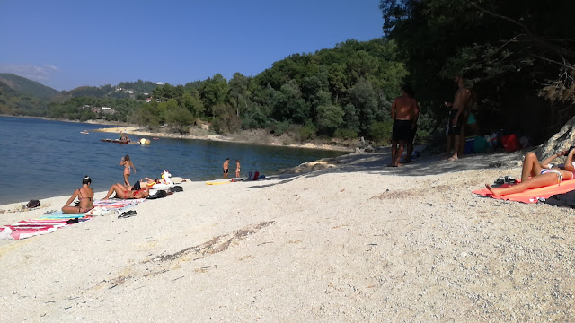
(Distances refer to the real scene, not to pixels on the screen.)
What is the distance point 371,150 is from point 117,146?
29.8 meters

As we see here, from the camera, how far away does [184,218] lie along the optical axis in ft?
26.0

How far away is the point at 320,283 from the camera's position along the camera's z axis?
12.2 feet

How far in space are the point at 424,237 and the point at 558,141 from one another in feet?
13.7

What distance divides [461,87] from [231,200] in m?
5.46

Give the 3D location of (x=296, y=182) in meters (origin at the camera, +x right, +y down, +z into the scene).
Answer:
(0.20, 0.44, 8.82)

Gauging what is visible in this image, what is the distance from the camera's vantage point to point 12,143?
137 ft

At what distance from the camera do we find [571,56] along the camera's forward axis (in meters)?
8.59

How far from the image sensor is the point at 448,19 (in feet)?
34.3

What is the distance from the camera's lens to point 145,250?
6305 mm

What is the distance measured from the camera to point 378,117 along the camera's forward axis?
200 ft

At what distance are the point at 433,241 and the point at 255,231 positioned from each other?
242cm

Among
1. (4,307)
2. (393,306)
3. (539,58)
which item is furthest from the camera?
(539,58)

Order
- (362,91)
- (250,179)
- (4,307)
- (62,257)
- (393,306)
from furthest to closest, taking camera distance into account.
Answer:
1. (362,91)
2. (250,179)
3. (62,257)
4. (4,307)
5. (393,306)

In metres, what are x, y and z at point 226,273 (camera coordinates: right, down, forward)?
(-0.63, 1.17, 4.43)

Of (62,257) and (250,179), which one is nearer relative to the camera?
(62,257)

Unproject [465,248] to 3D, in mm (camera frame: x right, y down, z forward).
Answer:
(1603, 779, 3811)

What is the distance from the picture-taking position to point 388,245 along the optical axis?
164 inches

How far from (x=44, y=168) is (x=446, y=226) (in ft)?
84.1

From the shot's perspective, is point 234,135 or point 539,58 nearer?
point 539,58

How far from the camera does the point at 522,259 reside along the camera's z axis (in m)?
3.40

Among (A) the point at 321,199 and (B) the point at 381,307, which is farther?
(A) the point at 321,199

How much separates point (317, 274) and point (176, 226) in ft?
13.5
